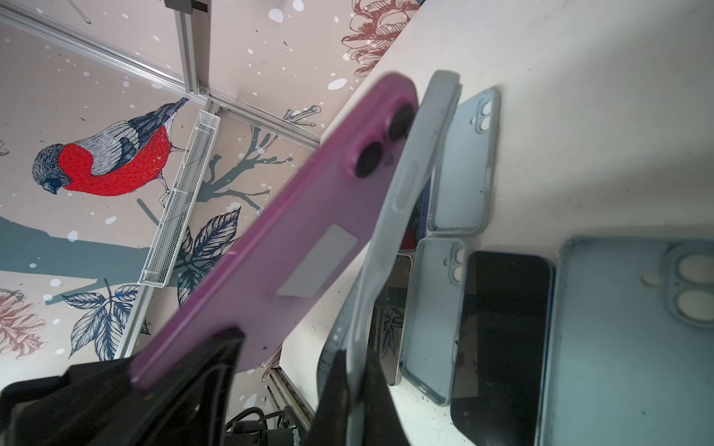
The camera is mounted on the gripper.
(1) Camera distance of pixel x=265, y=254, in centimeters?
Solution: roughly 9.0 centimeters
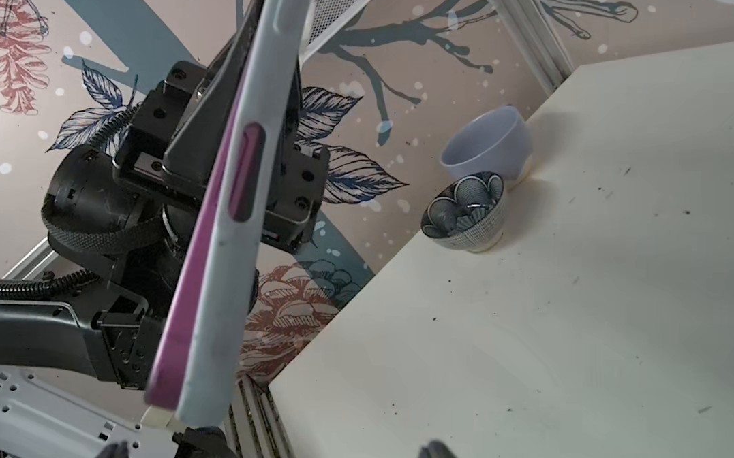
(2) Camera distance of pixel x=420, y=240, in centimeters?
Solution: roughly 73.4 centimeters
